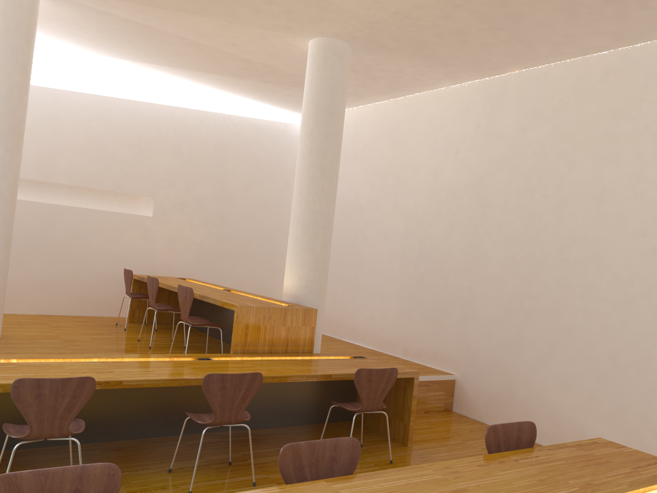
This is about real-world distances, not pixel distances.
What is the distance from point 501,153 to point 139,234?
4.78m

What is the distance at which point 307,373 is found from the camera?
4.01 meters

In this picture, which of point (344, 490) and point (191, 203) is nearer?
point (344, 490)

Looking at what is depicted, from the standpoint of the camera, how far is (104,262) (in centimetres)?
744

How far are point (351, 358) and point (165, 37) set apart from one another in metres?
3.92

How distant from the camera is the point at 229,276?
8.41m

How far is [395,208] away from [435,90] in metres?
1.46

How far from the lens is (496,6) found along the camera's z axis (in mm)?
4376

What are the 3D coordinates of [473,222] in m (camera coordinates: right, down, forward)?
(1.50, -0.25, 5.91)

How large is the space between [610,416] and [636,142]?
2.19 m

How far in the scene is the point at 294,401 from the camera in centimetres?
479

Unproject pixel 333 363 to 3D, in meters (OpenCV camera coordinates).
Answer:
(0.04, 0.93, 4.51)

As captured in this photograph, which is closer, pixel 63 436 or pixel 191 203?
pixel 63 436

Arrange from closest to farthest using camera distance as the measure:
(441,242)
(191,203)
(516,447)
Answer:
(516,447) → (441,242) → (191,203)

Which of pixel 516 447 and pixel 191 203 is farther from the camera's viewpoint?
pixel 191 203

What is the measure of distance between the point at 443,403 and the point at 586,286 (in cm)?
190

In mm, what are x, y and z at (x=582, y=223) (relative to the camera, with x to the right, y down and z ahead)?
(2181, -201, 4879)

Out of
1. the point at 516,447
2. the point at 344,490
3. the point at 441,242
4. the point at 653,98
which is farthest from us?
the point at 441,242

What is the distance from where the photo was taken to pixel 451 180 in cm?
623

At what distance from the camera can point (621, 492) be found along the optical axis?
2.30 metres

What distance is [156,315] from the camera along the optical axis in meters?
7.32

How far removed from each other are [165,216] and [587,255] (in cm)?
541

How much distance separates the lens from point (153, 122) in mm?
7722
